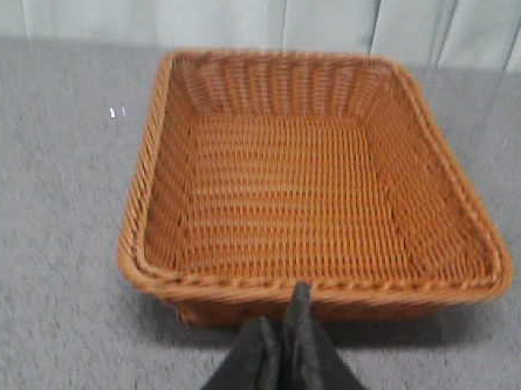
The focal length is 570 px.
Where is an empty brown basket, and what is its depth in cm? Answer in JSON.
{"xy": [310, 186], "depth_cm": 49.7}
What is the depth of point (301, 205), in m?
0.475
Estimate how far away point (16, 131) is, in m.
0.549
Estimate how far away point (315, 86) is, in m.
0.587
